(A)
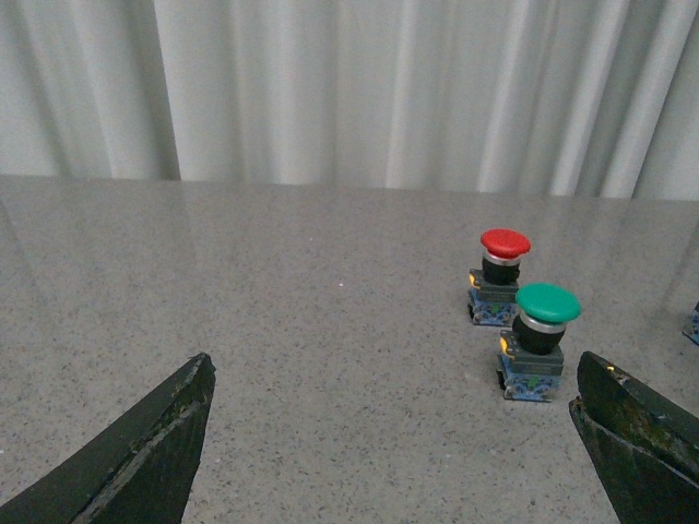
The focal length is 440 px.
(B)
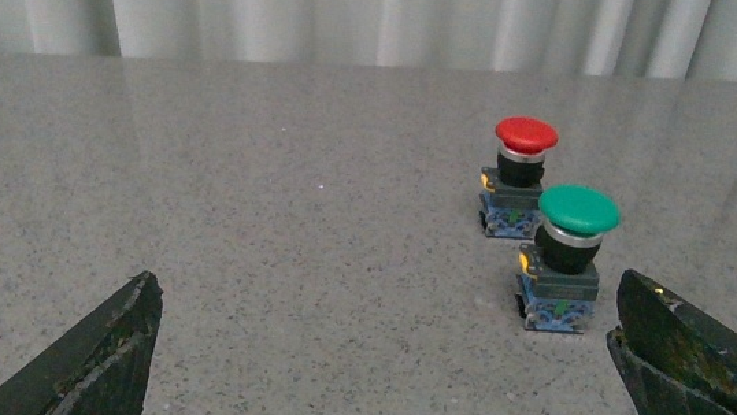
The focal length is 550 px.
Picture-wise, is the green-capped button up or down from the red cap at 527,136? Down.
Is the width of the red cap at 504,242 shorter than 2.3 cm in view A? No.
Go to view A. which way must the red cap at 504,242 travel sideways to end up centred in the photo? Left.
